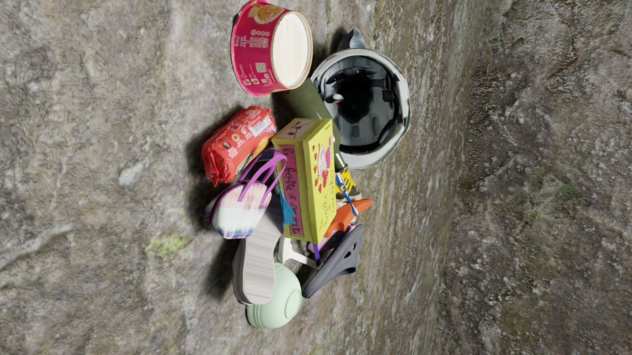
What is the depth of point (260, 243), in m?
0.854
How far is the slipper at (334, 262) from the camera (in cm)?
118.9
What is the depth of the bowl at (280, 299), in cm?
101.8
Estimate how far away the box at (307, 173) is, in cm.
88.3
